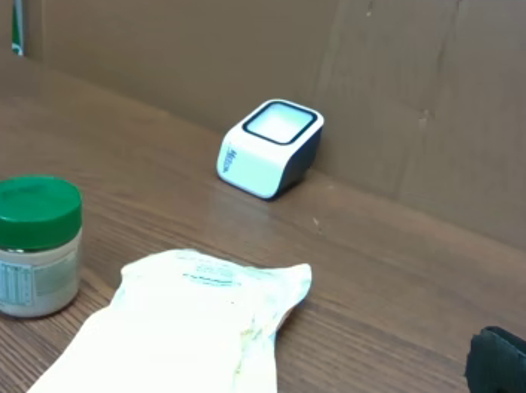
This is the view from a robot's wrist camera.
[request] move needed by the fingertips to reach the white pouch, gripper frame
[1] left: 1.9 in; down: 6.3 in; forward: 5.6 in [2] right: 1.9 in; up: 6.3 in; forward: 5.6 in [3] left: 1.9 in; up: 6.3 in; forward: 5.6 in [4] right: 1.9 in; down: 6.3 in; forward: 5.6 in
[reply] 1
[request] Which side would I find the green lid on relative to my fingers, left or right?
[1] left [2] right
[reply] 1
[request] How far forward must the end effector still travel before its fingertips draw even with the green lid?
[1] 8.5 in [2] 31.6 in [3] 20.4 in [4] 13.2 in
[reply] 1
